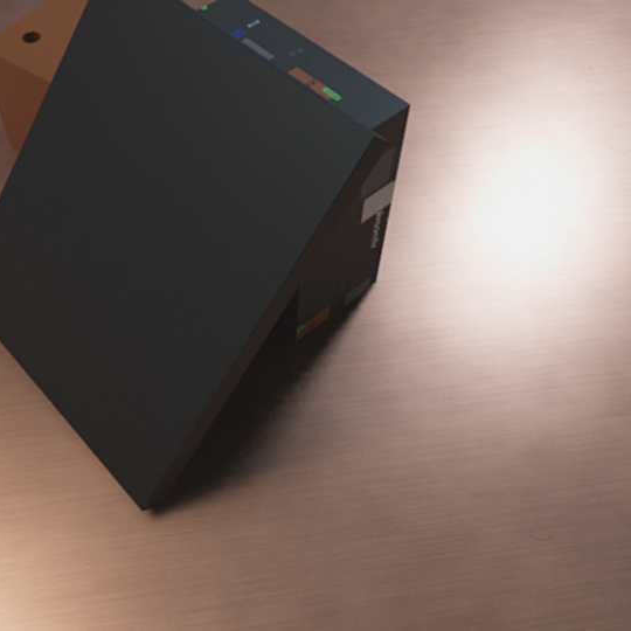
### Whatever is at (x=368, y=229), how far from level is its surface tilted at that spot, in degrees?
90 deg.

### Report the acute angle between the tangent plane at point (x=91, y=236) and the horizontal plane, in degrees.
48 deg.

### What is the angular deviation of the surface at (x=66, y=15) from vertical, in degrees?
90 deg.

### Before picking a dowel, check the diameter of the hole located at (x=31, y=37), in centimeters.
1.0 centimetres.

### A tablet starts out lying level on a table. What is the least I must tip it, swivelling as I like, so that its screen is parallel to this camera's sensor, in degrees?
37 deg.

